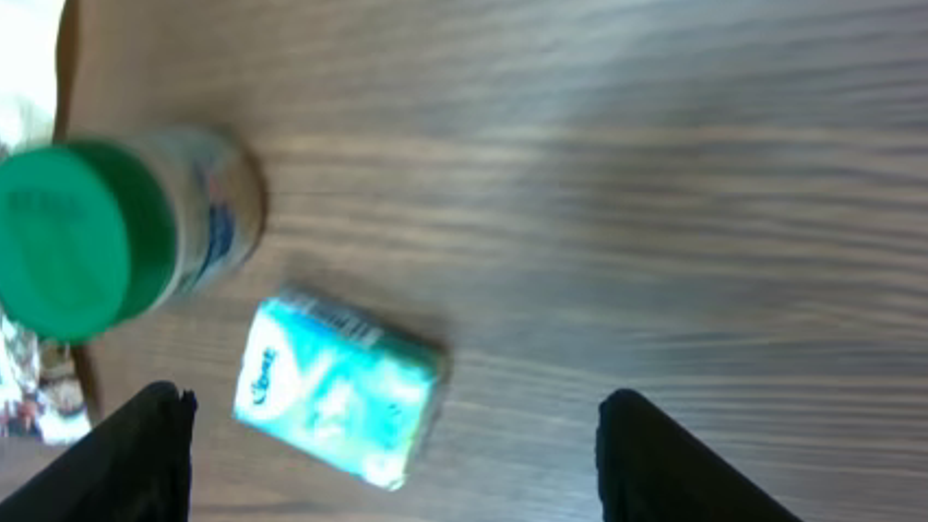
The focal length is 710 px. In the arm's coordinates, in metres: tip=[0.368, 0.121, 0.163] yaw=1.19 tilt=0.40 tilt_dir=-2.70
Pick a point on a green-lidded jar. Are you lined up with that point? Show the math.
Green-lidded jar: at (116, 219)
Going straight down, the gripper lands at: (556, 189)
Offset right in the image ~ -0.124 m
Offset up in the image ~ -0.002 m
Image right, in the arm's axes = (cos(yaw), sin(yaw)) = (cos(1.19), sin(1.19)) = (0.372, 0.928)
Image up, in the arm's axes = (-sin(yaw), cos(yaw)) = (-0.928, 0.372)
Move = offset right * image right + offset up * image up = -0.124 * (0.372, 0.928) + (-0.002) * (-0.928, 0.372) = (-0.044, -0.116) m
Goal = tip + move = (0.368, 0.121) + (-0.044, -0.116) = (0.324, 0.005) m
Length of the move = sqrt((-0.044)**2 + (-0.116)**2) = 0.124 m
Lined up (within 0.02 m)? 0.124 >= 0.02, so no
